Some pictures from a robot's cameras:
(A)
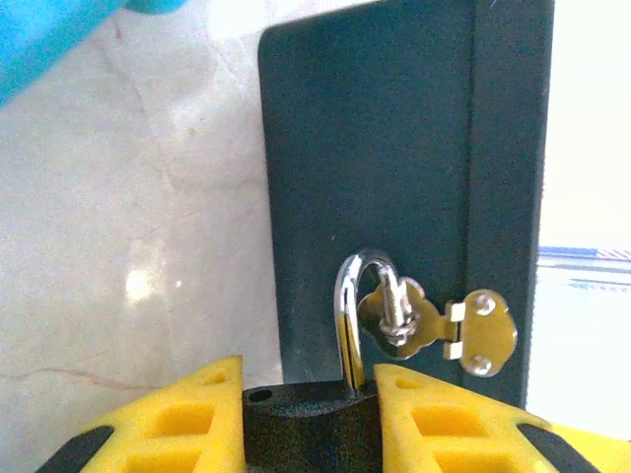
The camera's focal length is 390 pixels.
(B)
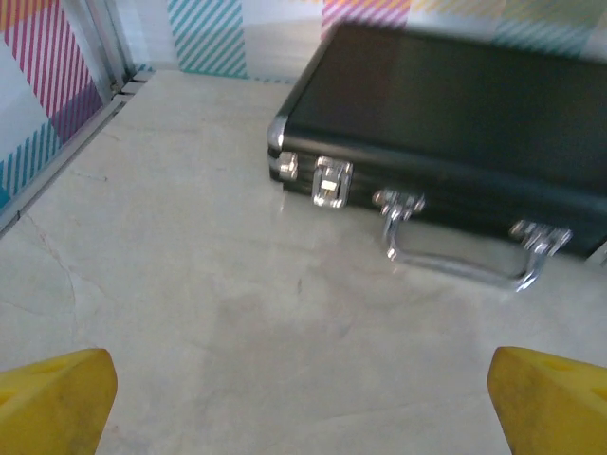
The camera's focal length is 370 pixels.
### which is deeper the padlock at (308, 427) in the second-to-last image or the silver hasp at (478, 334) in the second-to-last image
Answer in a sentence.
The silver hasp is the more distant one.

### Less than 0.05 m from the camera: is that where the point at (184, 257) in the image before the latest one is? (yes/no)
no

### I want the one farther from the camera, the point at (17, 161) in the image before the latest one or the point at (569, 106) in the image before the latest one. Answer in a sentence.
The point at (569, 106) in the image before the latest one, it's more distant.

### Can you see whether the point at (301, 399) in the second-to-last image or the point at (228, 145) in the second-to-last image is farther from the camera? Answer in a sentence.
The point at (228, 145) in the second-to-last image is the farther one.

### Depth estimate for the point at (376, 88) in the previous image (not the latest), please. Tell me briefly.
0.096 m or so.

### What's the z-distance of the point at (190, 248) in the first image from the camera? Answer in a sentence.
The point at (190, 248) in the first image sits about 0.095 m away.

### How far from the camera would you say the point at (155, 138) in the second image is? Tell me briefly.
Looks like 0.353 m.

